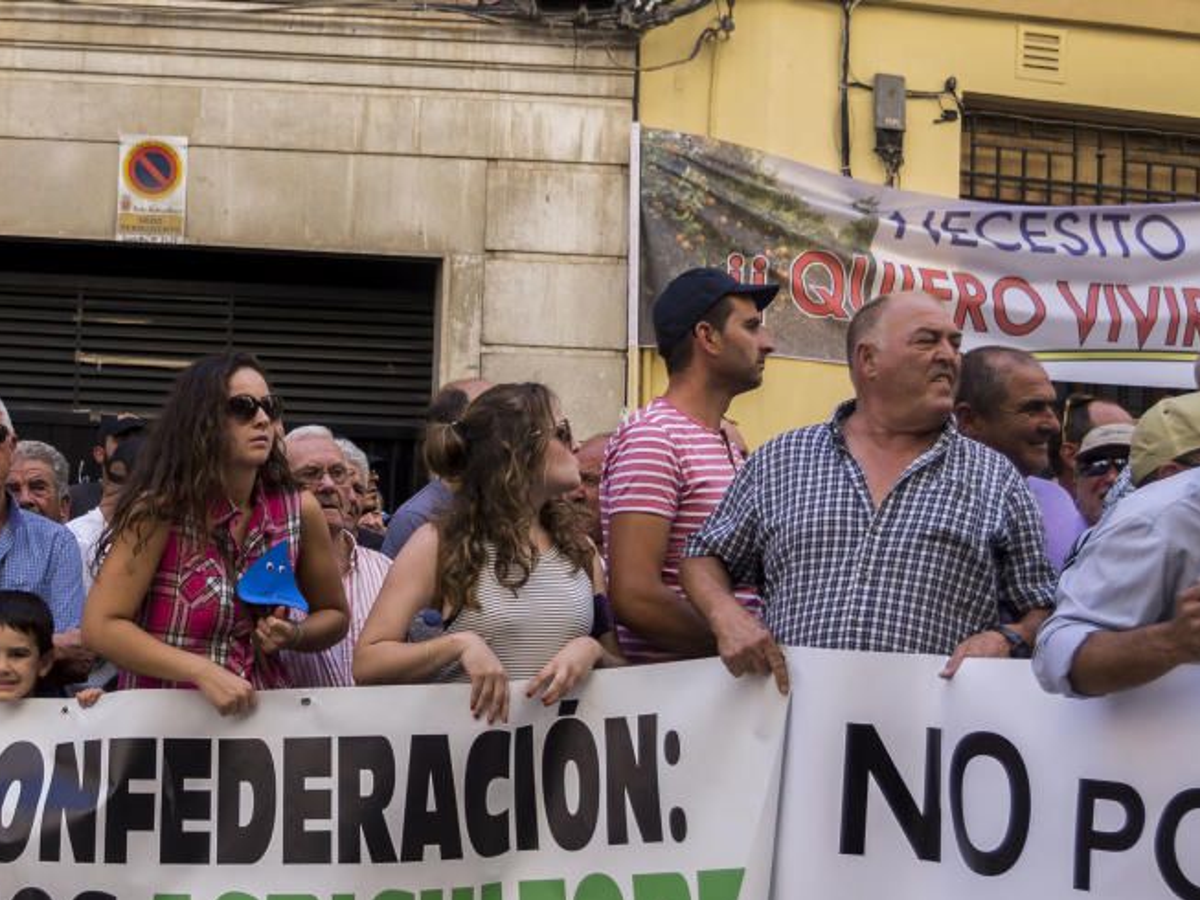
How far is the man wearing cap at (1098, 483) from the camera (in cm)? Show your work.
Endpoints: (1105, 423), (1087, 527)
Physical size ≈ 34.6 cm
Size in the image = √((1105 - 1087)² + (527 - 423)²) = 106 px
Focal length ≈ 2050 px
Depth = focal length × physical size / size in the image = 2050 × 34.6 / 106 = 669.2 cm
